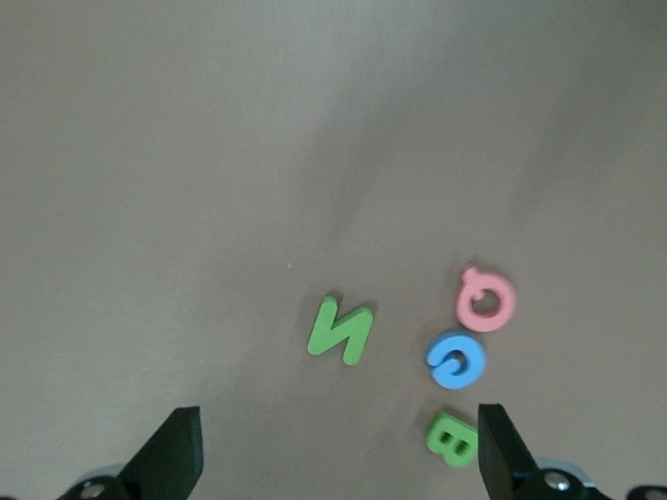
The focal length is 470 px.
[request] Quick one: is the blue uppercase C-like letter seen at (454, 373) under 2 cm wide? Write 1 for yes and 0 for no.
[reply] 0
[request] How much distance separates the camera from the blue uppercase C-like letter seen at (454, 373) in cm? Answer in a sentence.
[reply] The distance between the lens and the blue uppercase C-like letter seen at (454, 373) is 26.9 cm.
